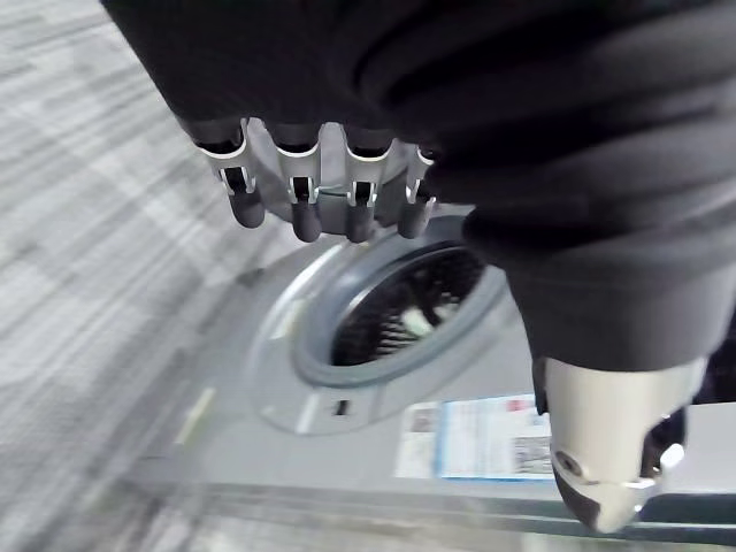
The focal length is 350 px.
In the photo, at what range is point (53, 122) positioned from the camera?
600mm

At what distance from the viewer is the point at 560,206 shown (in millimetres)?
53

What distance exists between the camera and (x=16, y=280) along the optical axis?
0.503m

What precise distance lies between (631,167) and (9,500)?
27.35 inches

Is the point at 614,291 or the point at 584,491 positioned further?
the point at 584,491

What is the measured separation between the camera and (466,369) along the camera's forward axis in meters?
0.309

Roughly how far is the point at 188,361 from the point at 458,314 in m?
0.552

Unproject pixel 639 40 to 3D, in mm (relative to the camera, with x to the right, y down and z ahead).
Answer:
(29, -27, 38)

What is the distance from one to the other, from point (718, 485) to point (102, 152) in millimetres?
912

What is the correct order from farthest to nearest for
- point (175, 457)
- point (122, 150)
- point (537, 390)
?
point (122, 150), point (175, 457), point (537, 390)

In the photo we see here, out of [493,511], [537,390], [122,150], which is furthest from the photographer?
[122,150]

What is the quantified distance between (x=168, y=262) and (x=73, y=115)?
1.002ft

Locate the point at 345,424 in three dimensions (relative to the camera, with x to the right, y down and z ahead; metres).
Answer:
(-0.031, 0.140, 0.349)

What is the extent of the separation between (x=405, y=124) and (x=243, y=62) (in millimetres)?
30

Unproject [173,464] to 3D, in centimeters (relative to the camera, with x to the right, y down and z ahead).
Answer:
(-28.8, 25.3, 49.3)

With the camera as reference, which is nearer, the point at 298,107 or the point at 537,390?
the point at 298,107

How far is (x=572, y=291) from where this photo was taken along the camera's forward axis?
60mm

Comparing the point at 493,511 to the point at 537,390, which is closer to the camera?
the point at 537,390

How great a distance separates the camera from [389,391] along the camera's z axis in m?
0.347

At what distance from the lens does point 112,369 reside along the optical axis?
1.852 ft

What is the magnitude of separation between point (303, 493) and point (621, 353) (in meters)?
0.351

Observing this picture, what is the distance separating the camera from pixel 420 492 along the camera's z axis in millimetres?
257

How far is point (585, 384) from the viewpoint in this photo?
75mm
